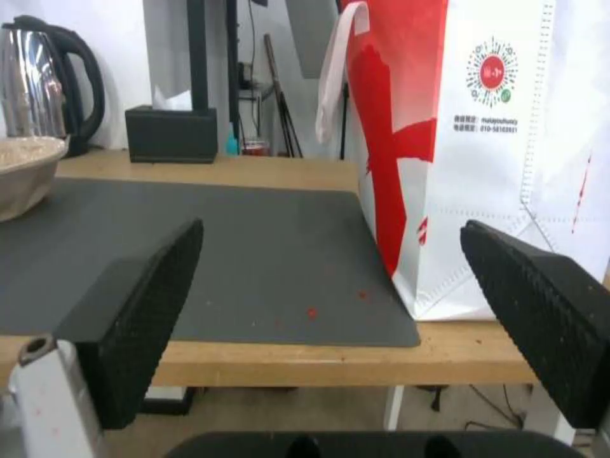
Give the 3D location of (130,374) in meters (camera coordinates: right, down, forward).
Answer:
(-0.045, 0.027, 0.076)

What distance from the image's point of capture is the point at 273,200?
61.1 centimetres

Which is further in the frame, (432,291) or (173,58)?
(173,58)

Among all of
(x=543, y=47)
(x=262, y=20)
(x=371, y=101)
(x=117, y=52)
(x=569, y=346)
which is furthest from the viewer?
(x=262, y=20)

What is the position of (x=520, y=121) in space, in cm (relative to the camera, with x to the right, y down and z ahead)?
(19.1, -7.2, 27.9)

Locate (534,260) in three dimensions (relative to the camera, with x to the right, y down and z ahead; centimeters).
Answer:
(6.4, 0.7, 8.7)

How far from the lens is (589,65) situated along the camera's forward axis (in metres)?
0.270

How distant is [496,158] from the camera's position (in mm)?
286

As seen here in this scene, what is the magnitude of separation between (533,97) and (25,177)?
639 millimetres

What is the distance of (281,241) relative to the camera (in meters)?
0.465

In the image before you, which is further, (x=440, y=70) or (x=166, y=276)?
(x=440, y=70)

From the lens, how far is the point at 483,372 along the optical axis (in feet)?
0.946

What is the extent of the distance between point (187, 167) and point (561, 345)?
2.582ft

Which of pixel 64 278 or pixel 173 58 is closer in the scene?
pixel 64 278

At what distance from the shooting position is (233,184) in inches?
26.73

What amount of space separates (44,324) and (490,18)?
458 mm

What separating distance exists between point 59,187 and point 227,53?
0.930 meters

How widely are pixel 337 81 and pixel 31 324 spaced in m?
0.357

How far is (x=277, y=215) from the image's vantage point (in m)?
0.544

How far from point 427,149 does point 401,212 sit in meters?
0.057

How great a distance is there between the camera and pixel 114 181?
2.098 ft

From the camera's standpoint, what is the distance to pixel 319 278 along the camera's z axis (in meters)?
0.387

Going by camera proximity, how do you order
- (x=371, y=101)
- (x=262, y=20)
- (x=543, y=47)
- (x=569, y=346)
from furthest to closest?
(x=262, y=20), (x=371, y=101), (x=543, y=47), (x=569, y=346)
